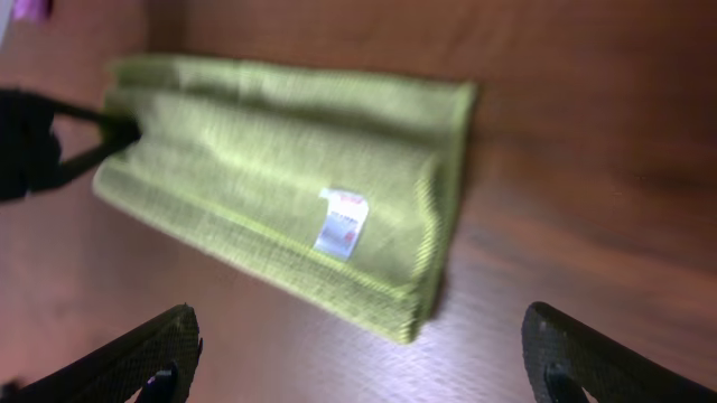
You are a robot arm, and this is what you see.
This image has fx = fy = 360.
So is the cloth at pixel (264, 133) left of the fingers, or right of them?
left
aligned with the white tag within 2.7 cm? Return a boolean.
true
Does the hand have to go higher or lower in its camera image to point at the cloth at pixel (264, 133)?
up
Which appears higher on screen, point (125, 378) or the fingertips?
the fingertips
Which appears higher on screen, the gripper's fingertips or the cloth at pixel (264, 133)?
the cloth at pixel (264, 133)
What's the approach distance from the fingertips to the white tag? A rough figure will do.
approx. 10 cm
